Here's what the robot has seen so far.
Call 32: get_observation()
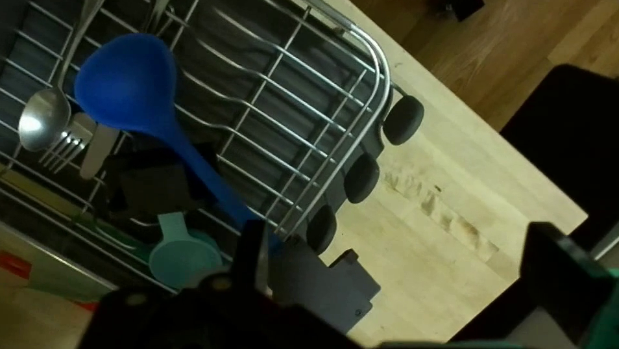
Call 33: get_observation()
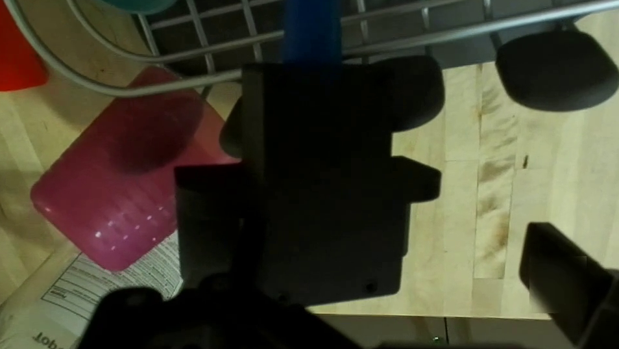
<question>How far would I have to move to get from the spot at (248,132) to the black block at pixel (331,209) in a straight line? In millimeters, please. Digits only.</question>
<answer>40</answer>
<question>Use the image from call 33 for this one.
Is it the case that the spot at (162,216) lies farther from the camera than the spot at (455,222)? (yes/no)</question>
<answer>No</answer>
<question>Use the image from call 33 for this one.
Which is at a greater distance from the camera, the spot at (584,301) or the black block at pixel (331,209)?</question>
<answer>black block at pixel (331,209)</answer>
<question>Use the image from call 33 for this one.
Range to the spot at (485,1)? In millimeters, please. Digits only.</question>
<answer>239</answer>
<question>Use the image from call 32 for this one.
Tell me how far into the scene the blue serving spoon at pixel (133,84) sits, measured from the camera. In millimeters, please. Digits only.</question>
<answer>385</answer>
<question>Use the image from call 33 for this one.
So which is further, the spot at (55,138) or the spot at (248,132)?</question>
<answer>spot at (55,138)</answer>
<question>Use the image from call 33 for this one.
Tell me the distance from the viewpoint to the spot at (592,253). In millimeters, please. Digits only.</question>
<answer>359</answer>
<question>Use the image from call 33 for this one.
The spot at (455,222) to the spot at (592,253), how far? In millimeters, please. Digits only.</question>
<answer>104</answer>
